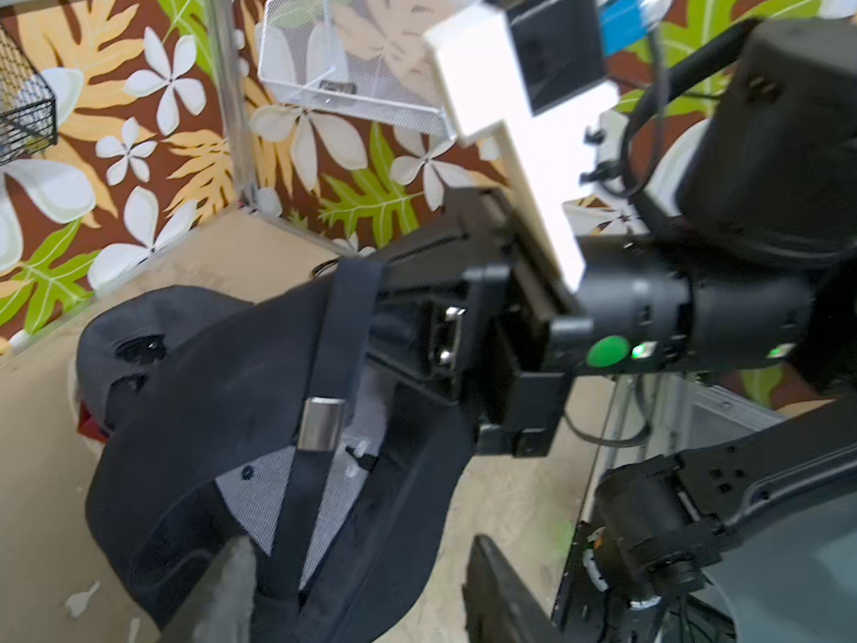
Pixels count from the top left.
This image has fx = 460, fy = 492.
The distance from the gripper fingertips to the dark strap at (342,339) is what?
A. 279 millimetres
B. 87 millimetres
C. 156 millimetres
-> B. 87 millimetres
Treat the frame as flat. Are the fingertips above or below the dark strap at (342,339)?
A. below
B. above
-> A. below
